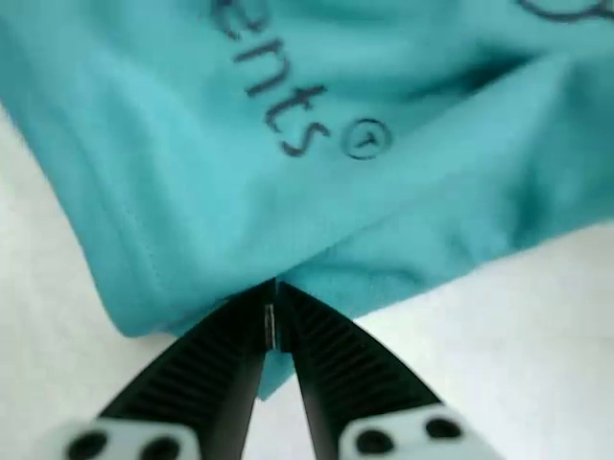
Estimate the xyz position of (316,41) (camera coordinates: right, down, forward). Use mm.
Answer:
(3, -48, 110)

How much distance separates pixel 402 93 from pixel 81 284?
117mm

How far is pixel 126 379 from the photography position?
0.152m

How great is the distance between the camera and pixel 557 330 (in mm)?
134

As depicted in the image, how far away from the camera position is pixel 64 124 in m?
0.109

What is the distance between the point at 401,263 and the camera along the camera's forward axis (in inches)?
5.00

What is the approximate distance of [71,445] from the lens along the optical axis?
0.232ft

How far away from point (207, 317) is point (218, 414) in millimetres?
32

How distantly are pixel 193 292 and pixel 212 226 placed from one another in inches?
0.75

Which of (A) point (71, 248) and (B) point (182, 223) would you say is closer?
(B) point (182, 223)

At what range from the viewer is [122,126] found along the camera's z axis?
0.109 m

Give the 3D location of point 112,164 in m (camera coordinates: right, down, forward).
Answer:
(-0.049, -0.017, 0.111)

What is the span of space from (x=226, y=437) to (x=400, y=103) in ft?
0.301

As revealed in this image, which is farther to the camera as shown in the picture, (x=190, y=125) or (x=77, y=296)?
(x=77, y=296)

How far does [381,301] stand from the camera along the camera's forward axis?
0.133 meters

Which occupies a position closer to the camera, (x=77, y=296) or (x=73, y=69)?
(x=73, y=69)

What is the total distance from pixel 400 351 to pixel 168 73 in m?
0.107

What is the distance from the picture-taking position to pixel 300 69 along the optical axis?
0.366 feet

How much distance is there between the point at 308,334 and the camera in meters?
0.106

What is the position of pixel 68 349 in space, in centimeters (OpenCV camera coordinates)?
(-8.2, 4.1, 15.1)

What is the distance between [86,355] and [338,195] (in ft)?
0.345
